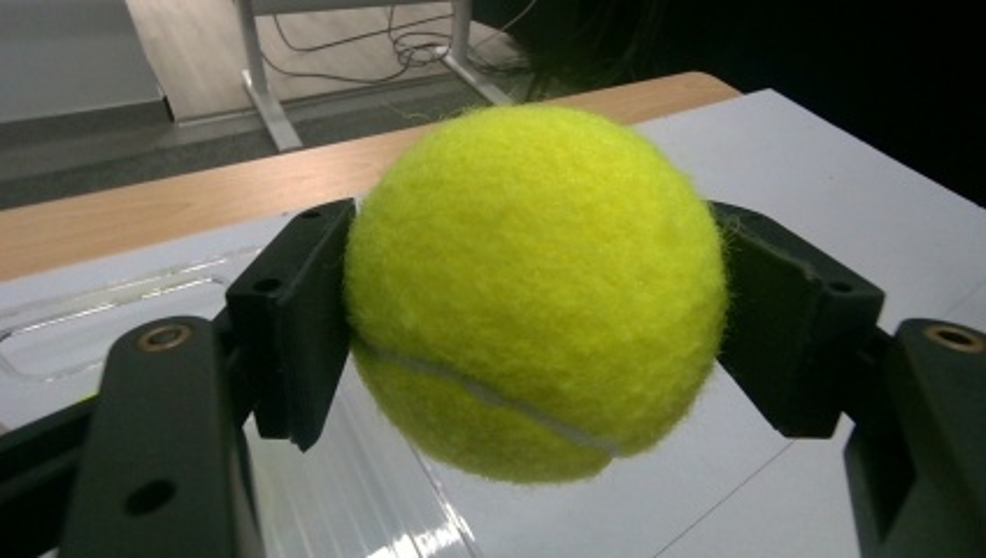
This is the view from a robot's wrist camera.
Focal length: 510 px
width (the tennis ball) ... 69 mm.
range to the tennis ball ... 76 mm.
